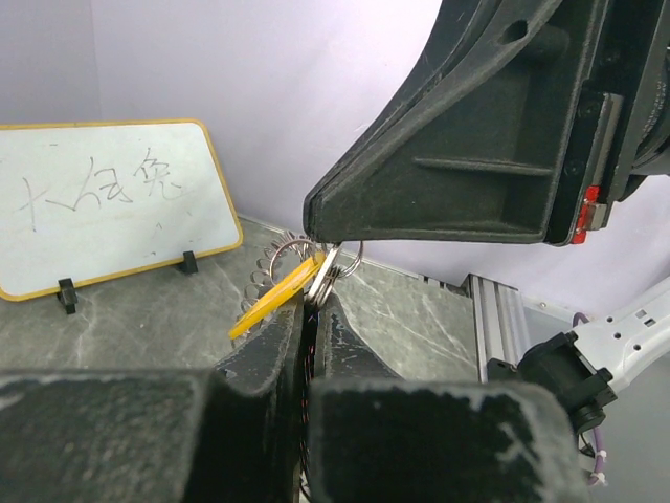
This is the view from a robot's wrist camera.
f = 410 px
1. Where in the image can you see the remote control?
This image doesn't seem to have a remote control in it.
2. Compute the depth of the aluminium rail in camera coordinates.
~66.3 centimeters.
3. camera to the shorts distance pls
I can't spot any shorts.
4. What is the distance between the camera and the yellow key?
~13.1 centimeters.
